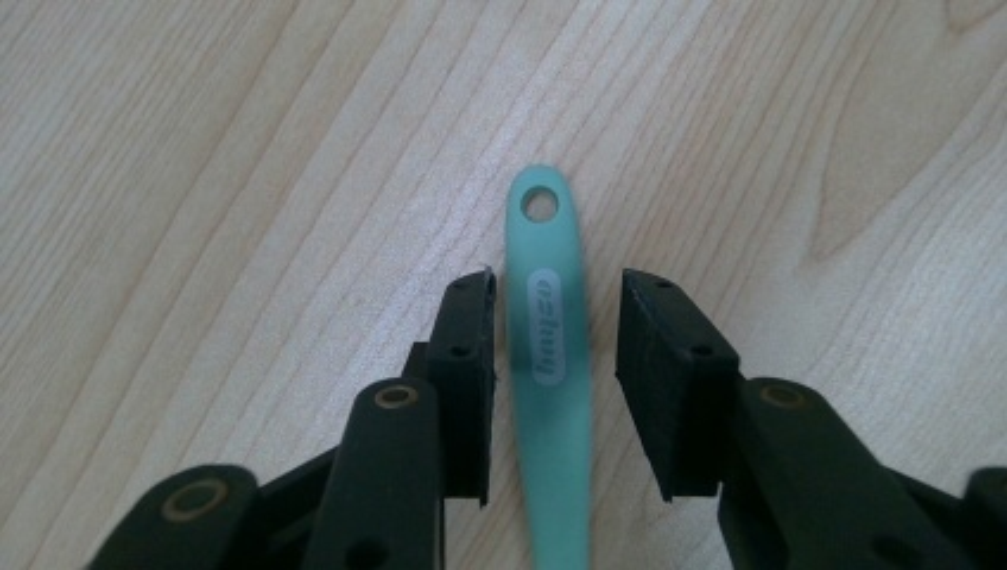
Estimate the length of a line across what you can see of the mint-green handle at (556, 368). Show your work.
Actual span ≈ 1.6 cm
Edge pixels: (512, 371), (587, 366)
Span in the image = √((587 − 512)² + (371 − 366)²) = 75 px
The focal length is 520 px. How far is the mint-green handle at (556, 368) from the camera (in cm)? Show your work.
Distance = focal length × actual span ÷ span in the image = 520 × 1.6 ÷ 75 = 11.1 cm
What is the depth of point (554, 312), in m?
0.110
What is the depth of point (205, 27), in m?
0.121
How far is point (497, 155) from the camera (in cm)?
11.8
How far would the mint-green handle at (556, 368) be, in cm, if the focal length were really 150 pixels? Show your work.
Distance = focal length × actual span ÷ span in the image = 150 × 1.6 ÷ 75 = 3.2 cm
